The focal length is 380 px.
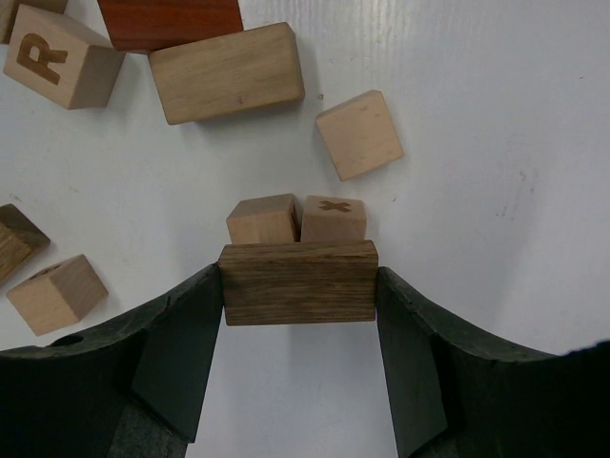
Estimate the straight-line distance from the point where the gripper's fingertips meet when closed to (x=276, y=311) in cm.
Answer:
1.7

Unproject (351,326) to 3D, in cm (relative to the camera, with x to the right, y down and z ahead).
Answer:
(2.4, 6.1, 22.8)

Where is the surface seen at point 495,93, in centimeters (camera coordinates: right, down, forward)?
(8.7, -6.4, 17.7)

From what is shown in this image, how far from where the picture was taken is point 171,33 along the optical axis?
15.1 centimetres

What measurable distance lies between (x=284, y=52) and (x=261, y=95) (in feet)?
0.063

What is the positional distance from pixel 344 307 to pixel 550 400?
0.103 m

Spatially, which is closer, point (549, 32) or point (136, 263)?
point (549, 32)

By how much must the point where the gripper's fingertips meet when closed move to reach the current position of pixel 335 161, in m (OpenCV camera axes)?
(0.015, -0.047, 0.013)

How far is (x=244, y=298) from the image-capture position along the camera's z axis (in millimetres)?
143

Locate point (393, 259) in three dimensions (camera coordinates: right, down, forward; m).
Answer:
(0.045, 0.018, 0.211)

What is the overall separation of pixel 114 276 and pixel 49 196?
0.057 m

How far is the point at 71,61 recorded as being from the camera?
0.154 meters

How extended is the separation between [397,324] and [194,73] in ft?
0.410

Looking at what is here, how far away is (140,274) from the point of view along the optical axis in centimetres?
22.2

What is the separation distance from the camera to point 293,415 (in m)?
0.257

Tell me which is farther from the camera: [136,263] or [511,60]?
[136,263]

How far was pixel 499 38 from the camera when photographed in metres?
0.169

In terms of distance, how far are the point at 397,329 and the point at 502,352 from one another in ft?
0.144

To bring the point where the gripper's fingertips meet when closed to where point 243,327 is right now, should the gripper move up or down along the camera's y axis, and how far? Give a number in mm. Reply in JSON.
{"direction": "down", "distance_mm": 44}

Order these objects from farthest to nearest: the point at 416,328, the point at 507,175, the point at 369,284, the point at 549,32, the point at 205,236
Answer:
1. the point at 205,236
2. the point at 507,175
3. the point at 549,32
4. the point at 369,284
5. the point at 416,328

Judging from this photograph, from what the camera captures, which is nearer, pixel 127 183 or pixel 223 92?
pixel 223 92

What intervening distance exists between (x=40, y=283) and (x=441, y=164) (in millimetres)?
217

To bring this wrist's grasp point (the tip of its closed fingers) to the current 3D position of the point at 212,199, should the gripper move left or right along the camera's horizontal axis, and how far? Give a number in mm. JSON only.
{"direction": "left", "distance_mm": 49}

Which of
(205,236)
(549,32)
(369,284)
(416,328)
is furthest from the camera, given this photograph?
(205,236)

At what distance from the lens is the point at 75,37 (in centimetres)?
15.1

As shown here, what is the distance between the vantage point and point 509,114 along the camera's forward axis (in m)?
0.180

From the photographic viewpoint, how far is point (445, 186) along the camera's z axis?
0.194 meters
